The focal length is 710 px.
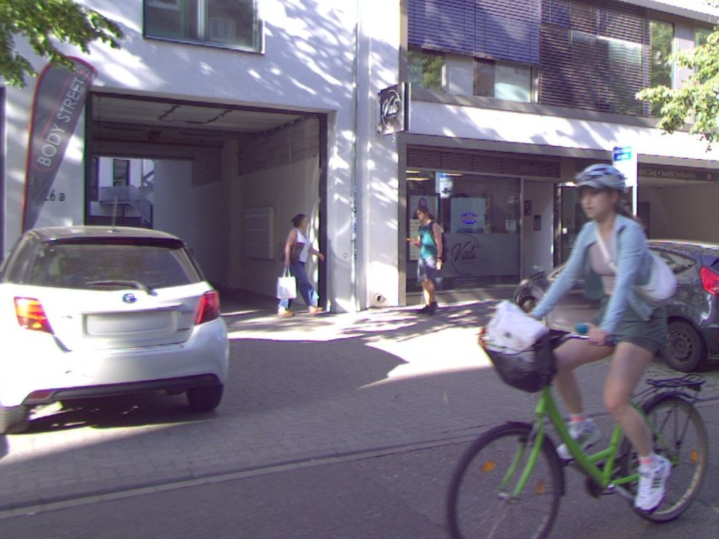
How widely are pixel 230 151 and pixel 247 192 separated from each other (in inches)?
54.2

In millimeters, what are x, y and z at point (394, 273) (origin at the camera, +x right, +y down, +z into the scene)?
(686, 71, 13380)

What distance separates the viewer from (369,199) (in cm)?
1312

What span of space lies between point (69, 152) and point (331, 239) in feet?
14.7

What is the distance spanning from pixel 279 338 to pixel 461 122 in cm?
649

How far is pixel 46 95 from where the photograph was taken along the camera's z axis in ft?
35.1

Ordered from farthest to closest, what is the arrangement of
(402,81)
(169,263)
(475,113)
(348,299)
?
(475,113) → (348,299) → (402,81) → (169,263)

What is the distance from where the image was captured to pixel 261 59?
12204 mm

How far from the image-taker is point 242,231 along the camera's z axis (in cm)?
1843

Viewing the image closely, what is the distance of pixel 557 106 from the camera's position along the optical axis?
49.0 feet

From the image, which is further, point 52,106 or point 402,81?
point 402,81

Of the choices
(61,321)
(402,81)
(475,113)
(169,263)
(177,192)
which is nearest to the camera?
(61,321)

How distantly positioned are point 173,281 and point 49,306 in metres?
0.91

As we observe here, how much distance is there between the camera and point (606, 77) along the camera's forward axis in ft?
53.2

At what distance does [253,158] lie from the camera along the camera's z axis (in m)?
17.2

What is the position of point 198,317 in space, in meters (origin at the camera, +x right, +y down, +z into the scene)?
(-1.28, 0.37, 5.90)

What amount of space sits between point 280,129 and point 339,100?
2.83 meters

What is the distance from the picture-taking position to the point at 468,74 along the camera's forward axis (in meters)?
14.3

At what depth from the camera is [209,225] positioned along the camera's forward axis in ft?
70.3

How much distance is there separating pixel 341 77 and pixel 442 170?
5.20 meters

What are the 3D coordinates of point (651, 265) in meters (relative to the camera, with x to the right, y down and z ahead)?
(1.44, -0.02, 3.41)

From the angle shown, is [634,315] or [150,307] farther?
[150,307]

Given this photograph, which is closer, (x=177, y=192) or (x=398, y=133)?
(x=398, y=133)
